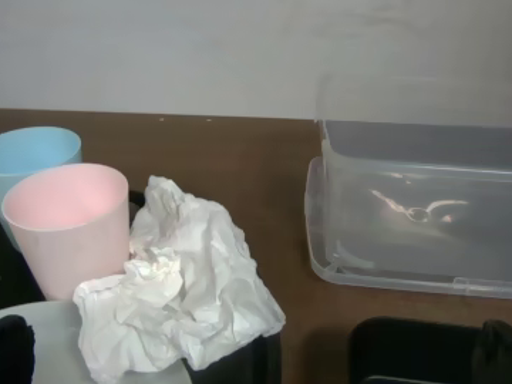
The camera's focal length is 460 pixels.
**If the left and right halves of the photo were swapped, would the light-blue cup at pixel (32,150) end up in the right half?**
yes

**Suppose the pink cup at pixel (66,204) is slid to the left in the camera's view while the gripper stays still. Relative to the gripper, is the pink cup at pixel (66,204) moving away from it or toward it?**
away from it

